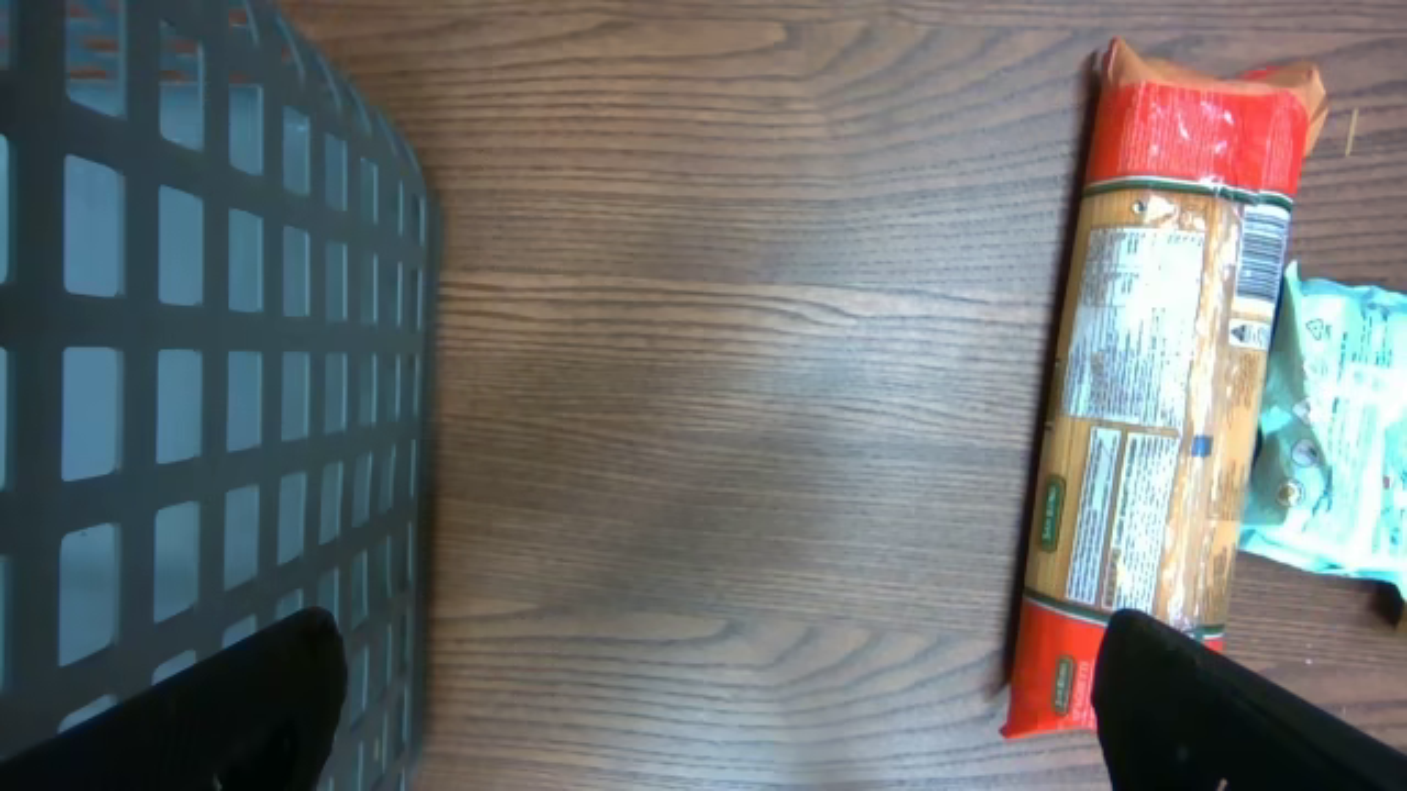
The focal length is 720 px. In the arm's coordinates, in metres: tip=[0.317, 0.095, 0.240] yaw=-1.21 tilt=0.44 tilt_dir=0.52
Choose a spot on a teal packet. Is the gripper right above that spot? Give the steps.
Teal packet: pixel (1326, 504)
Going straight down, the gripper lands at: (742, 459)
Gap right in the picture ≈ 0.242 m
Gap up in the picture ≈ -0.011 m
Picture right, in the arm's axes = (cos(yaw), sin(yaw)) = (cos(-1.21), sin(-1.21)) = (0.353, -0.936)
Picture up, in the arm's axes = (-sin(yaw), cos(yaw)) = (0.936, 0.353)
Move = gap right × picture right + gap up × picture up = 0.242 × (0.353, -0.936) + (-0.011) × (0.936, 0.353) = (0.075, -0.230) m
Target = tip + move = (0.317, 0.095) + (0.075, -0.230) = (0.392, -0.135) m
Distance to move = √(0.075² + (-0.230)²) = 0.242 m
Lined up (within 0.02 m)? 0.242 ≥ 0.02, so no
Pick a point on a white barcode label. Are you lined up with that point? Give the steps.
White barcode label: pixel (1267, 218)
Going straight down, the gripper lands at: (742, 459)
Gap right in the picture ≈ 0.213 m
Gap up in the picture ≈ 0.106 m
Picture right, in the arm's axes = (cos(yaw), sin(yaw)) = (cos(-1.21), sin(-1.21)) = (0.353, -0.936)
Picture up, in the arm's axes = (-sin(yaw), cos(yaw)) = (0.936, 0.353)
Move = gap right × picture right + gap up × picture up = 0.213 × (0.353, -0.936) + 0.106 × (0.936, 0.353) = (0.174, -0.162) m
Target = tip + move = (0.317, 0.095) + (0.174, -0.162) = (0.491, -0.067) m
Distance to move = √(0.174² + (-0.162)²) = 0.238 m
Lined up (within 0.02 m)? 0.238 ≥ 0.02, so no
